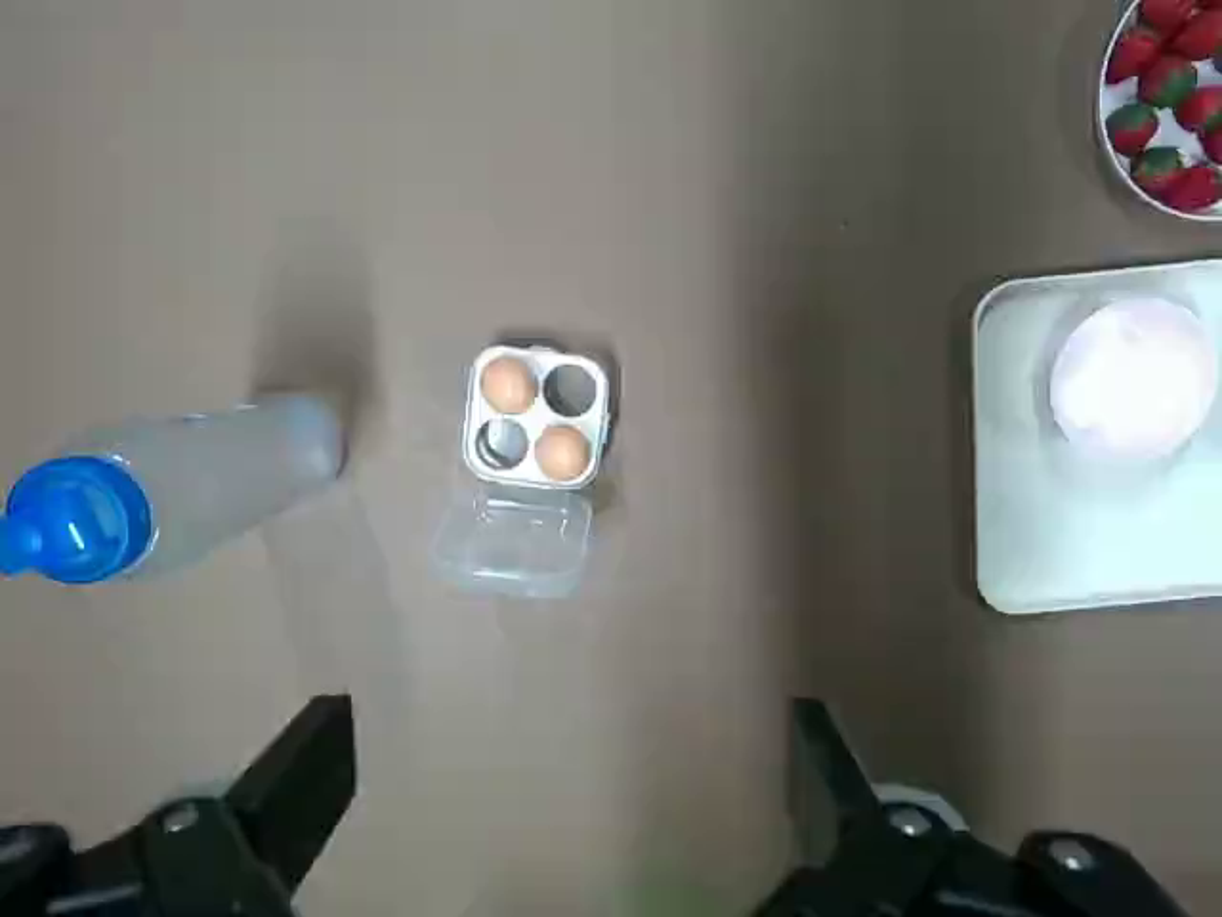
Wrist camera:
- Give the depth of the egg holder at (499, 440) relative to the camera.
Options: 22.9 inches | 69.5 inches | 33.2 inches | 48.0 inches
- 22.9 inches
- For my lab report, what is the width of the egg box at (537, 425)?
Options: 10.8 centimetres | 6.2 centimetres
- 10.8 centimetres
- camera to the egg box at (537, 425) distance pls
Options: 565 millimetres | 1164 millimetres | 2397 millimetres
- 565 millimetres
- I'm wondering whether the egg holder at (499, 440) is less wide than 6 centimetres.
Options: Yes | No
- No
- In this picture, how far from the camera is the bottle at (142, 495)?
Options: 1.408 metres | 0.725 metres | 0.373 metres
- 0.373 metres
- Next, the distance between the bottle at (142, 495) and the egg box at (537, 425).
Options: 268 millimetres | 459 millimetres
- 268 millimetres
